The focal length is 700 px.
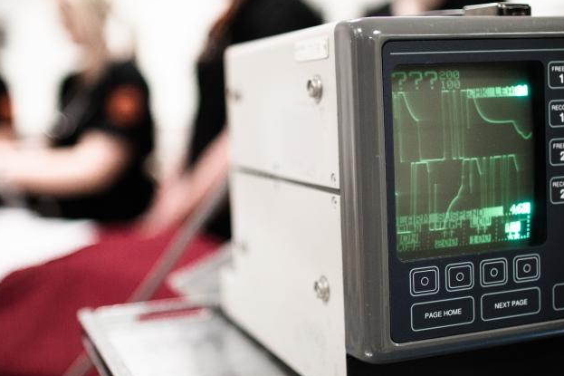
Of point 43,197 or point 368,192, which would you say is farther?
point 43,197

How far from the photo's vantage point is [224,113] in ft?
5.42

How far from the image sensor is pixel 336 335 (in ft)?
1.83

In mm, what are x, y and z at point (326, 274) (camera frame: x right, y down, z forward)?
(35, 70, 565)

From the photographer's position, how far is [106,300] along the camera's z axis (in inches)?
51.0

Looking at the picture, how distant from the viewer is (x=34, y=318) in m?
1.30

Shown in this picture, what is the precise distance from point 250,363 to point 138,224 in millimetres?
1516

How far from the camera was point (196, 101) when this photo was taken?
67.6 inches

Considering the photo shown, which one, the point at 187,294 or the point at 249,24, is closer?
the point at 187,294

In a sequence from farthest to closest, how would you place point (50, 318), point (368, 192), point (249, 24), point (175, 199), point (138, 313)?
point (175, 199) → point (249, 24) → point (50, 318) → point (138, 313) → point (368, 192)

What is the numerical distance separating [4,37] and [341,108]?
9.99 ft

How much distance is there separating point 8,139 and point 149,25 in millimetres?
1650

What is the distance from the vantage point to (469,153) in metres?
0.56

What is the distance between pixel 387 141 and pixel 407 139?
3 centimetres

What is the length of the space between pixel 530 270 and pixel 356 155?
0.18 m

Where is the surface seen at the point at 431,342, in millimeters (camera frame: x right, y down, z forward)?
(112, 116, 535)

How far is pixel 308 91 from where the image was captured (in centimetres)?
57

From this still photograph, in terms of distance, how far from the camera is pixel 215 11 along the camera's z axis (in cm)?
432

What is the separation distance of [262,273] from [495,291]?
0.25 meters

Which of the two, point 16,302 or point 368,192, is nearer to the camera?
point 368,192

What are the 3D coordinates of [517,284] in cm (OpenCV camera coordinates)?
(18, 8, 56)

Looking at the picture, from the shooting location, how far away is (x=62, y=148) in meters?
2.16

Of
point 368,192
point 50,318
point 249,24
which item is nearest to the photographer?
point 368,192
